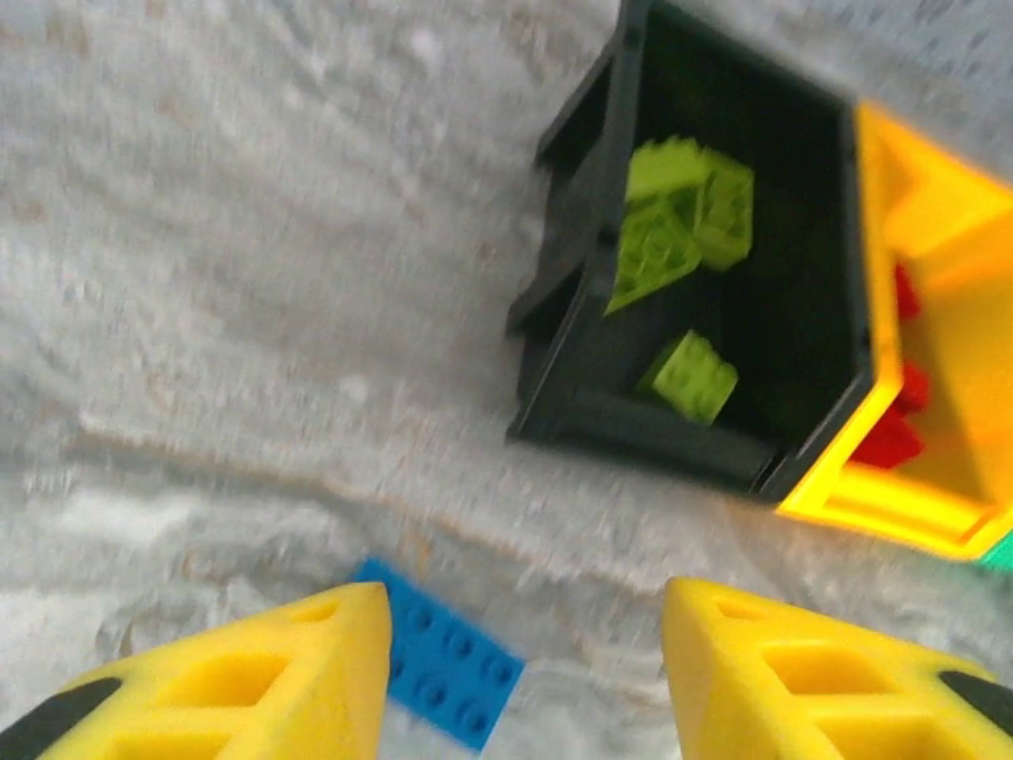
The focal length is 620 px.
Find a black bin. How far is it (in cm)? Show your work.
Position in the image: (785, 315)
Edges: (654, 464), (759, 54)
Size in pixels = sqrt((759 - 654)^2 + (464 - 54)^2) = 423 px
Real size: about 17.6 cm
Distance from the camera = focal length * real size / size in pixels = 620 * 17.6 / 423 = 25.8 cm
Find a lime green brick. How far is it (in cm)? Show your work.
Position in the image: (687, 376)
Edges: (662, 356), (727, 399)
Size in pixels = sqrt((727 - 662)^2 + (399 - 356)^2) = 78 px
Real size: about 3.5 cm
Distance from the camera = focal length * real size / size in pixels = 620 * 3.5 / 78 = 27.8 cm
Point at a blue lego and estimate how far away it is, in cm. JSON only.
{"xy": [455, 676], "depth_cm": 19.4}
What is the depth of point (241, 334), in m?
0.22
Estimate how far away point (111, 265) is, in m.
0.21
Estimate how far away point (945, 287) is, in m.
0.33
